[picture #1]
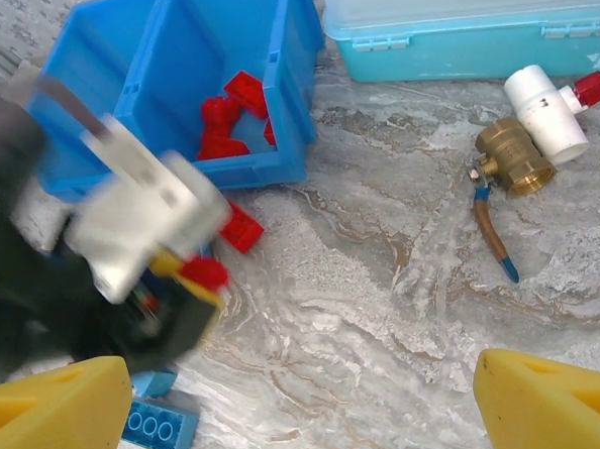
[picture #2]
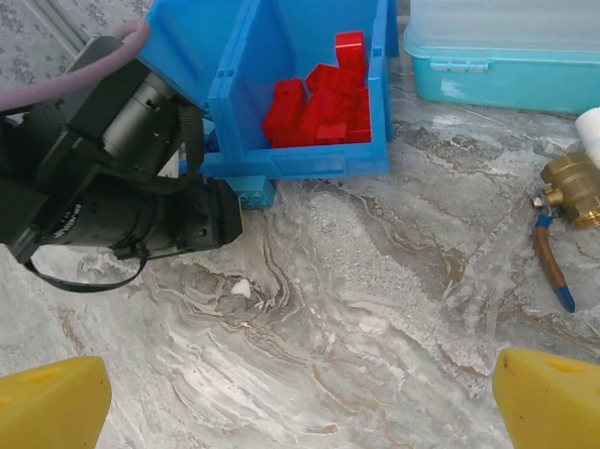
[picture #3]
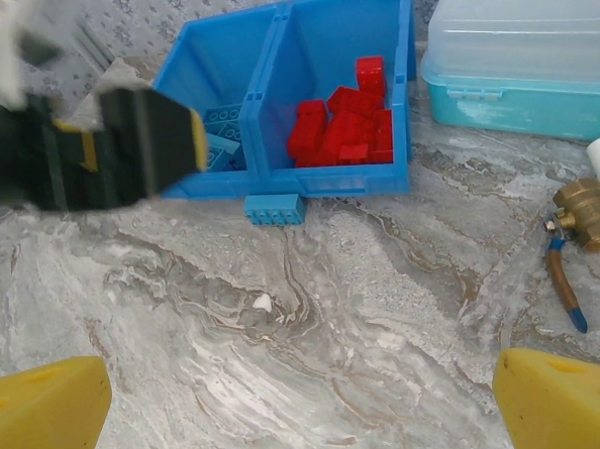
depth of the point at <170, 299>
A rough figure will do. Approximately 446mm.
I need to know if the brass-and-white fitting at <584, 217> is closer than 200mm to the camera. No.
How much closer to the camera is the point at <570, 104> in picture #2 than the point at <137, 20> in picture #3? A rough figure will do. 345mm.
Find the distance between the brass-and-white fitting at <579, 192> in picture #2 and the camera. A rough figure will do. Approximately 309mm.
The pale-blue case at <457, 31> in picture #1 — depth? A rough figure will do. Approximately 328mm.
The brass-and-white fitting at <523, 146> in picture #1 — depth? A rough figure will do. Approximately 302mm.
